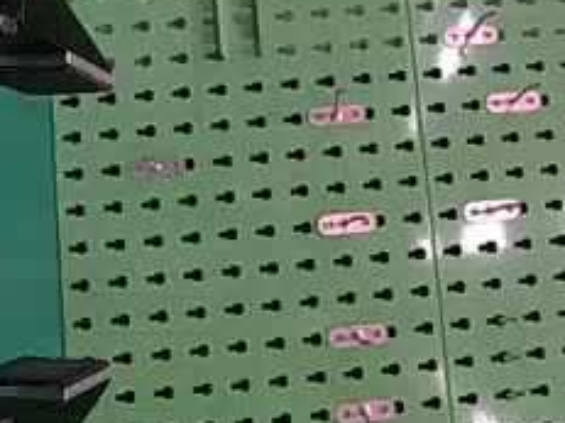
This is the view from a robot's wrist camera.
[request] camera to pixel column 280, row 304 distance pls
(in cm) A rough figure will do. Reply in plain English.
[reply] The depth is 82 centimeters.
[request] Compute the depth of pixel column 231, row 345 in camera coordinates. (in cm) A rough figure will do. Reply in plain English.
[reply] 82 centimeters from the camera.
[request] Estimate depth: pixel column 40, row 301. (in cm) A rough figure will do. Reply in plain English.
[reply] Pixel column 40, row 301 sits about 82 centimeters away.
